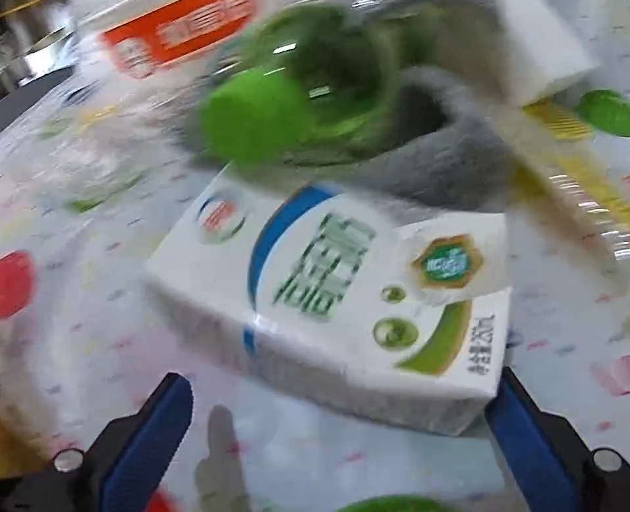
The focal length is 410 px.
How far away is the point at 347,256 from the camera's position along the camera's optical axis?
13.0 centimetres

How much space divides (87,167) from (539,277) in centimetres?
25.4

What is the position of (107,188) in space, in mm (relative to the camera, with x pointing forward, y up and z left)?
(201, 38, 114)

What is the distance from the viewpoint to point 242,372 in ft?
0.452

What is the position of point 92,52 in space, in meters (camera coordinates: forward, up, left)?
(0.390, 0.245, 0.269)

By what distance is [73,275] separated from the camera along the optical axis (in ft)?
0.564

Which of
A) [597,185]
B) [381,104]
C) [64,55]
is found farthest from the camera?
[64,55]

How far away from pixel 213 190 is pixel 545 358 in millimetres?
133

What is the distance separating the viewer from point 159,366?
14.2cm

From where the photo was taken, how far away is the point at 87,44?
0.386 metres

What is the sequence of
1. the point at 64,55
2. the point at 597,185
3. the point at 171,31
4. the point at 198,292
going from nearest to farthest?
the point at 198,292 < the point at 597,185 < the point at 171,31 < the point at 64,55

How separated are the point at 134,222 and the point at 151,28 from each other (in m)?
0.120

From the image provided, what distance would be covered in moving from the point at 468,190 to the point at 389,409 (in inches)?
3.81

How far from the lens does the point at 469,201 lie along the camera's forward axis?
0.162 metres

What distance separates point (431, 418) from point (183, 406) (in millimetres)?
71

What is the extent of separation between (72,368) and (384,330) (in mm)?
135

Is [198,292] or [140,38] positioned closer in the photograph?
[198,292]

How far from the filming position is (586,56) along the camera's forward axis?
203mm

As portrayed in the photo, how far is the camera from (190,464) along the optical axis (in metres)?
0.123

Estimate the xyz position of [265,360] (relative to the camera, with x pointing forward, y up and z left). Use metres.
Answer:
(0.118, -0.031, 0.015)

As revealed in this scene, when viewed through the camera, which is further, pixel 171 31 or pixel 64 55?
pixel 64 55

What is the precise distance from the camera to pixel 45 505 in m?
0.053

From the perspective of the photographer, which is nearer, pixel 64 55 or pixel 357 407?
pixel 357 407
